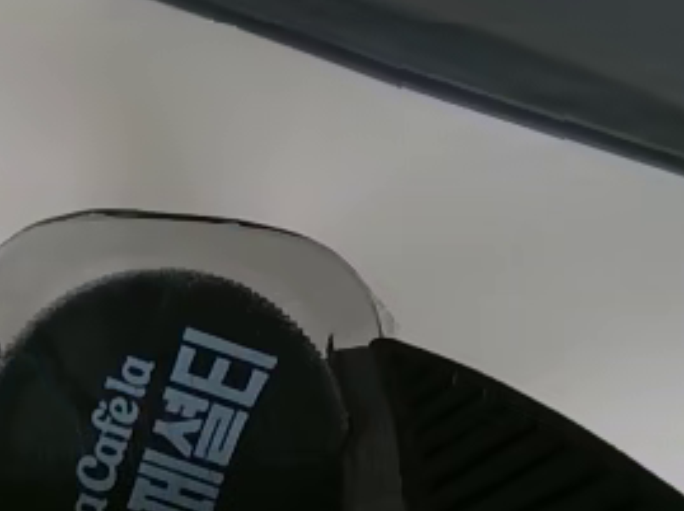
- I want to know how far point x=430, y=34 is from the camera. Roughly is fine.
- 0.32 metres
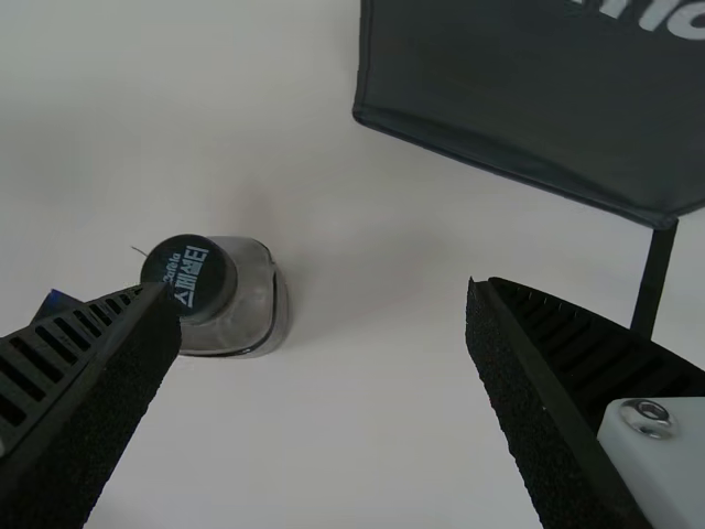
- I want to know how far point x=351, y=482 is from the camera. Roughly is fine.
- 0.32 metres
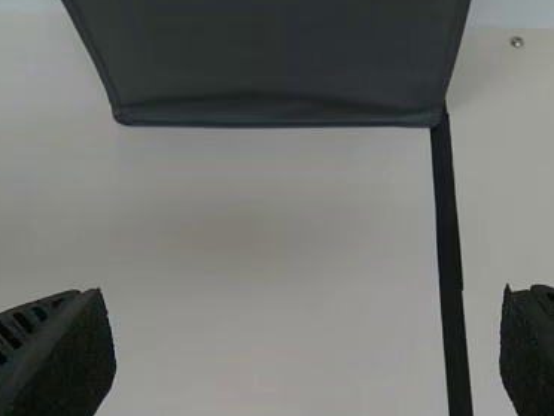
- I want to know how far point x=60, y=58 is from the camera. Roughly is fine.
- 0.60 metres
